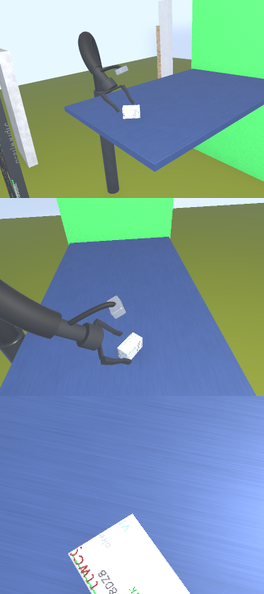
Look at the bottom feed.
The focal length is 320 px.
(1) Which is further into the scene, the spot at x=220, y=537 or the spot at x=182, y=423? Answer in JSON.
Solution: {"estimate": "spot at x=182, y=423"}
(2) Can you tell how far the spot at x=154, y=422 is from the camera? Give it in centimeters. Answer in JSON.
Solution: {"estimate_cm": 25.5}
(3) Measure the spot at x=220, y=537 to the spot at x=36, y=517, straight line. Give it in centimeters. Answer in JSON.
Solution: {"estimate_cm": 12.8}
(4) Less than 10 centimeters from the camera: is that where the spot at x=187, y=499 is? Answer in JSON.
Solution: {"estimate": false}
